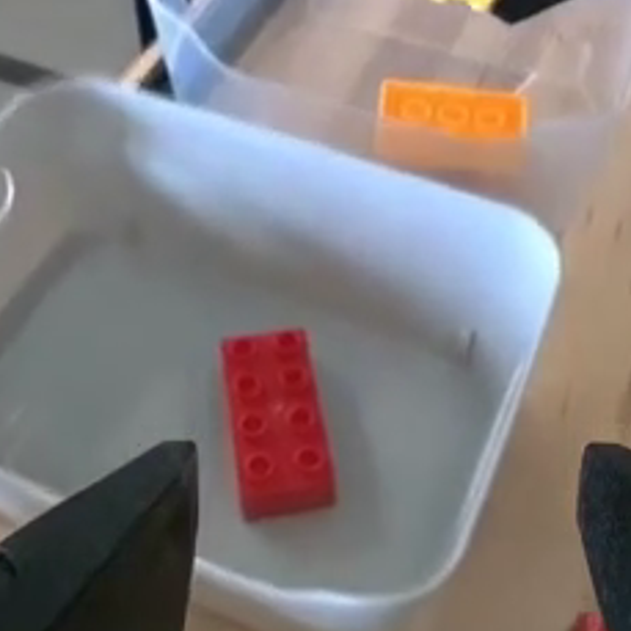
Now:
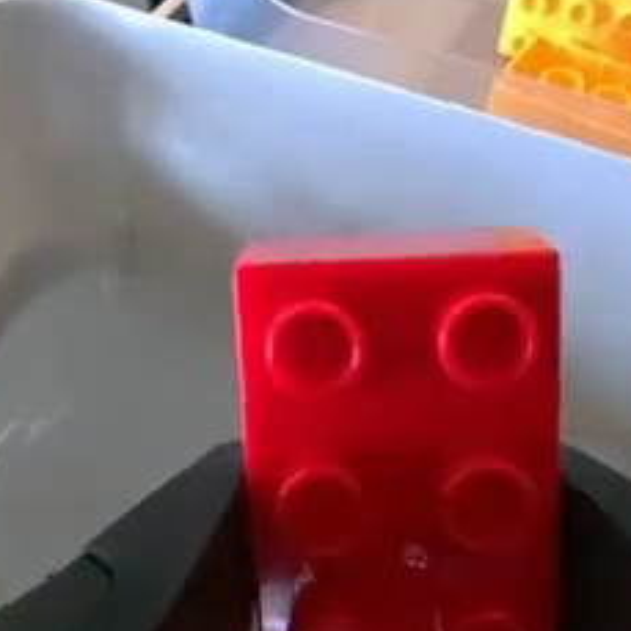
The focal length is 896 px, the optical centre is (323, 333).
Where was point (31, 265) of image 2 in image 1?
[71, 246]
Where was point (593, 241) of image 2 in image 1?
[407, 224]
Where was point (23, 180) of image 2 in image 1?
[66, 192]
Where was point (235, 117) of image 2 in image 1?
[198, 153]
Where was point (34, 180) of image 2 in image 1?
[73, 192]
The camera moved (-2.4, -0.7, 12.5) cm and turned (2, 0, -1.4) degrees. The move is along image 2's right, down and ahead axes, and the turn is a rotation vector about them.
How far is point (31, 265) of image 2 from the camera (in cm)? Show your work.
In image 1: (71, 246)
Lens distortion: small
With the camera's turn undone = (71, 246) rotated by (-2, 0, 1.4) degrees = (74, 271)
Parallax in x = 74 − 31 = 43 px
Pixels from centre = 74 − 323 = -249 px
Depth = (focal length × move right − pixels from centre × move ahead) ÷ parallax = (896 × (-2.4) − (-249) × 12.5) ÷ 43 = (-2150.4 − (-3112.5)) ÷ 43 = 962.1 ÷ 43 = 22.4 cm
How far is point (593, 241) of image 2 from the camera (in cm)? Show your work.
In image 1: (407, 224)
Lens distortion: small
With the camera's turn undone = (407, 224) rotated by (-2, 0, 1.4) degrees = (409, 258)
Parallax in x = 409 − 593 = -184 px
Pixels from centre = 409 − 323 = 86 px
Depth = (focal length × move right − pixels from centre × move ahead) ÷ parallax = (896 × (-2.4) − 86 × 12.5) ÷ (-184) = (-2150.4 − 1075) ÷ (-184) = -3225.4 ÷ (-184) = 17.5 cm
